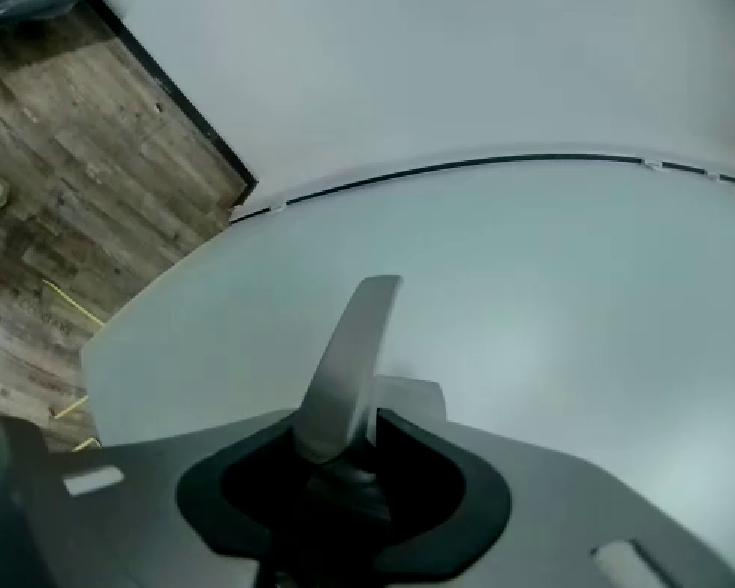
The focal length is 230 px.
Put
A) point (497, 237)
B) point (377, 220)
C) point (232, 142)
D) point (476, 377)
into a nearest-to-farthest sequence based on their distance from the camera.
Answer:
point (476, 377), point (497, 237), point (377, 220), point (232, 142)

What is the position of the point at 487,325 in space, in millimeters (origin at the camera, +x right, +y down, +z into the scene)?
(200, 51, 354)

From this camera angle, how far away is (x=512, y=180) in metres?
0.50

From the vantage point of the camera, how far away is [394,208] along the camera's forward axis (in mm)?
588

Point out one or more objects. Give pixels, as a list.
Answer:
- lever (352, 361)

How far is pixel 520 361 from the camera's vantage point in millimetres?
305

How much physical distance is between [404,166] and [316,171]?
0.34 metres

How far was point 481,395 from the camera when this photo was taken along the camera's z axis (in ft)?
0.97

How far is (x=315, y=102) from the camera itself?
0.61 meters

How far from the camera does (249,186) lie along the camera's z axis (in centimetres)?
94.0

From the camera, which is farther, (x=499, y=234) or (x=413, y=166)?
(x=413, y=166)

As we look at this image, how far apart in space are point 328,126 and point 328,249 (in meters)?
0.46

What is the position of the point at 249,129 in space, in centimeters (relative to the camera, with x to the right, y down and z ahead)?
(-45.1, -65.7, 71.2)

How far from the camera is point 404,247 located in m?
0.50

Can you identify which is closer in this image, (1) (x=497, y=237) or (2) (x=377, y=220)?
(1) (x=497, y=237)

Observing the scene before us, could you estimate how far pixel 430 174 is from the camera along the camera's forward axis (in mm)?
620

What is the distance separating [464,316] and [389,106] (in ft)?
2.08

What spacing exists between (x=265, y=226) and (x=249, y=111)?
47.4 centimetres
